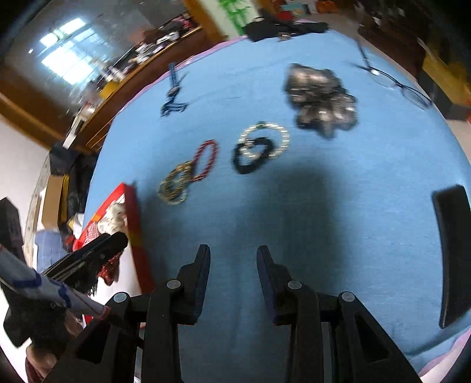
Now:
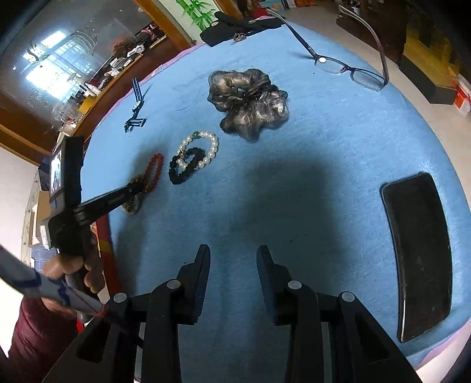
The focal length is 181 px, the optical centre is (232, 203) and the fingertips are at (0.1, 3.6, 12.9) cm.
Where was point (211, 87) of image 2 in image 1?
[288, 79]
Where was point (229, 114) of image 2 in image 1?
[308, 108]
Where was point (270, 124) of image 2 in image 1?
[345, 125]
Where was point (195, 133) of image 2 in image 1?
[260, 123]
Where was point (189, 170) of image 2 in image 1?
[258, 160]
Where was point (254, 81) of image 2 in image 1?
[330, 81]
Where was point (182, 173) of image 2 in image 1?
[251, 163]
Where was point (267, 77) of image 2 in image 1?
[338, 80]
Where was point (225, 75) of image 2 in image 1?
[304, 70]
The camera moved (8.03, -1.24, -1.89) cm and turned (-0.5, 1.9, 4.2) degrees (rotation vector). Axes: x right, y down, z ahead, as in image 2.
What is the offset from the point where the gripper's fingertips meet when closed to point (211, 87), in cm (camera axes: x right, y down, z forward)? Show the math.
Same point in image 1: (288, 79)
Lens distortion: too large to triangulate
Depth ≈ 20.0 cm
Right of the camera ≈ -2.7 cm
Down from the camera ≈ -15.0 cm
Offset = (right, down, depth) − fingertips = (-2.7, -15.0, 20.0) − (0.1, 3.6, 12.9) = (-2.8, -18.6, 7.1) cm
Between the fingers? no
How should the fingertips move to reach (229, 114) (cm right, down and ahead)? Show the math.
Same point in image 1: (308, 108)
Lens distortion: too large to triangulate
Depth ≈ 20.6 cm
Right of the camera ≈ -0.3 cm
Down from the camera ≈ -11.1 cm
Offset = (right, down, depth) − fingertips = (-0.3, -11.1, 20.6) − (0.1, 3.6, 12.9) = (-0.4, -14.7, 7.7) cm
Between the fingers? no
